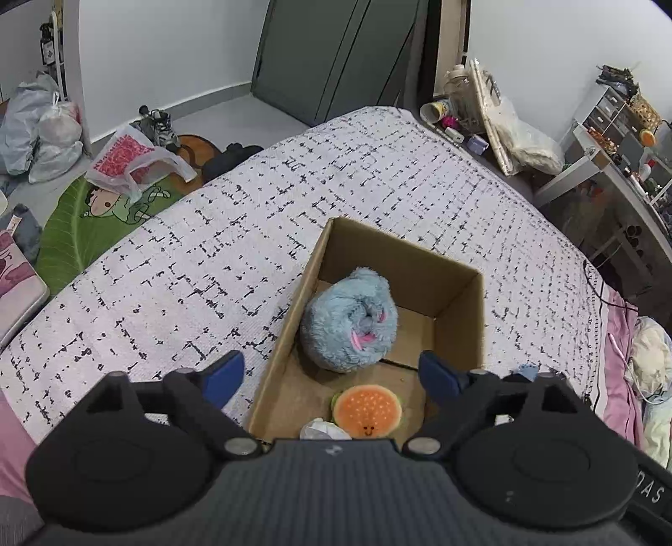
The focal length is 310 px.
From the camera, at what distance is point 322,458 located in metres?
0.057

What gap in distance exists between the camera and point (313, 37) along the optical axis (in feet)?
3.463

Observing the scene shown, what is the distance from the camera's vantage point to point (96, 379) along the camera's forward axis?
0.207 meters

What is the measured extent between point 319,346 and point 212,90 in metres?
1.456

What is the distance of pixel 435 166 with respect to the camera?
54.4cm

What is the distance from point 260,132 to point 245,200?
1061 millimetres

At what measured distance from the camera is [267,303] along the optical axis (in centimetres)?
30.8

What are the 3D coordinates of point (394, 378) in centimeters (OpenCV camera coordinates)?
(5.9, 9.5, 29.1)

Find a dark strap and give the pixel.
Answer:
(655, 489)

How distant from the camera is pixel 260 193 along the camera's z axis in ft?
1.224

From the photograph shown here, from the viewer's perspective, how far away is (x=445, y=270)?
0.913 feet

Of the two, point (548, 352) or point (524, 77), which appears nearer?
point (548, 352)

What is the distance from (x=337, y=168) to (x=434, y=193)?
16.9 centimetres

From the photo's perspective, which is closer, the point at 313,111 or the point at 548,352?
the point at 548,352

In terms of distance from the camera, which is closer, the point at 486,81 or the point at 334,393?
the point at 334,393

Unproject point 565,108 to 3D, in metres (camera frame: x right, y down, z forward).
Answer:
(0.772, -0.574, 0.705)

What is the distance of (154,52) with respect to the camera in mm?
794

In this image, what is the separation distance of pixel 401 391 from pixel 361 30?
1.274 metres
